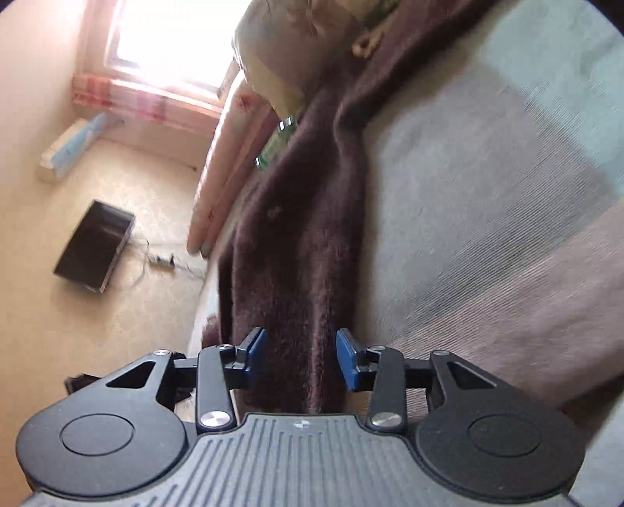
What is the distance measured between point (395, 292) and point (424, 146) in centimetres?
12.2

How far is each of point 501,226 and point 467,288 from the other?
40 millimetres

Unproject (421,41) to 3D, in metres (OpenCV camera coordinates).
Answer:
(0.125, -0.237, 0.216)

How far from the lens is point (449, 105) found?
188 mm

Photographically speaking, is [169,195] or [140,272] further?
[169,195]

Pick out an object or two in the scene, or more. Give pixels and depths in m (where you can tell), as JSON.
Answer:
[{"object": "sweater", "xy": [296, 242]}, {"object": "bright window", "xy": [172, 43]}, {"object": "dark open box", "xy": [96, 246], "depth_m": 2.066}]

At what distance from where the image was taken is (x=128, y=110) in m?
2.61

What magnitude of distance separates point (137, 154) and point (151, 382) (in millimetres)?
3659

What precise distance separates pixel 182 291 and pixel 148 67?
2.55 meters

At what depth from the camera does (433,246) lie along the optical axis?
177 mm

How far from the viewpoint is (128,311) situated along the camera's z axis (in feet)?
6.92

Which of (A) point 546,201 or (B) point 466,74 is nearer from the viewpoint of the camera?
(A) point 546,201

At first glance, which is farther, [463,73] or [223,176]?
[223,176]

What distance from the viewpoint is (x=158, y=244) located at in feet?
8.21

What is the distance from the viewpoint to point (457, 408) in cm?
6.2

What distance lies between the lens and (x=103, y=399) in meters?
0.06

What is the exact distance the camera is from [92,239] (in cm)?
207.4

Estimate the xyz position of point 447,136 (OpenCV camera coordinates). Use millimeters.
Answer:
(111, -101, 185)
